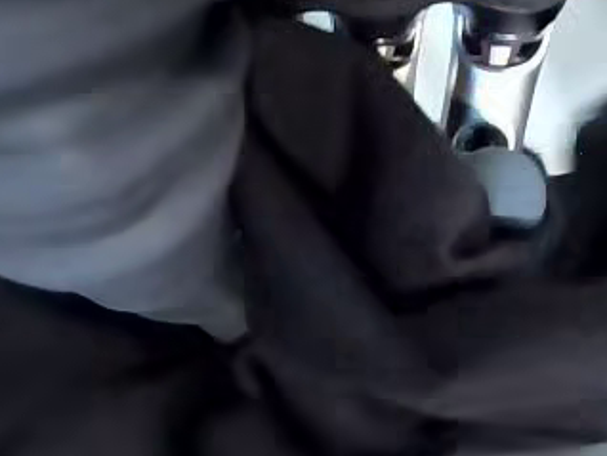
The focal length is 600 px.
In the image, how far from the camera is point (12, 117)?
0.047m

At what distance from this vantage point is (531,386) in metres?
0.065

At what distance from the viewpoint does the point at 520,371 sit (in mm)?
64

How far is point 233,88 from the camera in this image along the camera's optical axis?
0.058 metres

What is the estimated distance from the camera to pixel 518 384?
65 millimetres

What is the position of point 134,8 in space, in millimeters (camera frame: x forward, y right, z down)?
(46, -12, -15)

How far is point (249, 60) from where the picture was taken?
6.3 cm

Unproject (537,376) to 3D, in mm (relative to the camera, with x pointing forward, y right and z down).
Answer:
(64, 26, 16)

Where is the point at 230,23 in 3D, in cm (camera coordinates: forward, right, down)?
(5.7, -0.6, -1.7)

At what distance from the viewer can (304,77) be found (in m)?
0.069

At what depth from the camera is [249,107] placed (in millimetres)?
67

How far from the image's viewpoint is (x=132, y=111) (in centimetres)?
5.1
